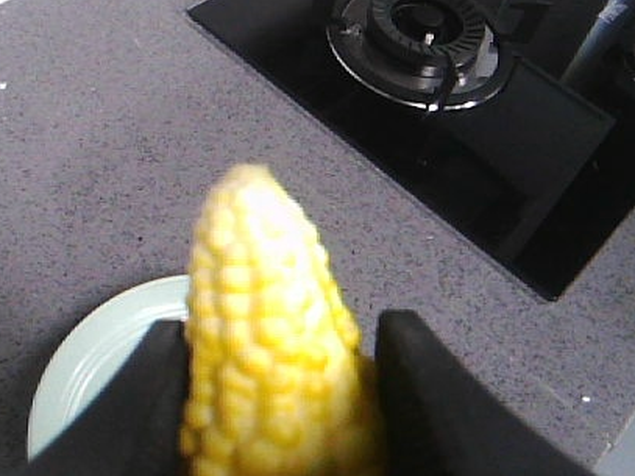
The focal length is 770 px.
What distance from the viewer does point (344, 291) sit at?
56.8 centimetres

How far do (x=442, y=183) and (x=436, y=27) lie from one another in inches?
6.24

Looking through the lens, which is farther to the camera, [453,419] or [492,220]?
[492,220]

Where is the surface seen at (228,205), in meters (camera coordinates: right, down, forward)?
(-0.012, -0.004, 0.103)

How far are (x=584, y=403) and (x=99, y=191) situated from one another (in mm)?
378

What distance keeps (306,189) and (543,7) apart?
370 millimetres

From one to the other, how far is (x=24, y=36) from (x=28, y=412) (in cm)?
33.9

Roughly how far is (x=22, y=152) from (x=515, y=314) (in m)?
0.391

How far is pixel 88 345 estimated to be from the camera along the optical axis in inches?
19.03

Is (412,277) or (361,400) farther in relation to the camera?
(412,277)

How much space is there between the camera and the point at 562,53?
0.766m

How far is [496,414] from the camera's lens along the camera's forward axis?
91mm

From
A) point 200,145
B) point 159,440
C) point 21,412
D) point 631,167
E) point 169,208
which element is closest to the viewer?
point 159,440

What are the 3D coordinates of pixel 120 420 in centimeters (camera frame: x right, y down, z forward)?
(-2.2, 2.0, 8.7)

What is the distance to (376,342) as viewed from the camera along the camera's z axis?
116mm

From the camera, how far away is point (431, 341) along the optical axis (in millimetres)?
108

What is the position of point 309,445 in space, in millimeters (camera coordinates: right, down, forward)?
(-1, 25, 97)

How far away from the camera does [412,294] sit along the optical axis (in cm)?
57.7

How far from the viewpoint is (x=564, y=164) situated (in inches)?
26.71

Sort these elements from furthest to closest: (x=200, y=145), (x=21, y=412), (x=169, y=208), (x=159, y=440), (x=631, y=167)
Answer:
(x=631, y=167) → (x=200, y=145) → (x=169, y=208) → (x=21, y=412) → (x=159, y=440)

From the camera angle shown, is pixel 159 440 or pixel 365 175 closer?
pixel 159 440

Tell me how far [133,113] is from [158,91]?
0.033 meters

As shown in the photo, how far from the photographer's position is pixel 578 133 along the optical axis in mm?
705
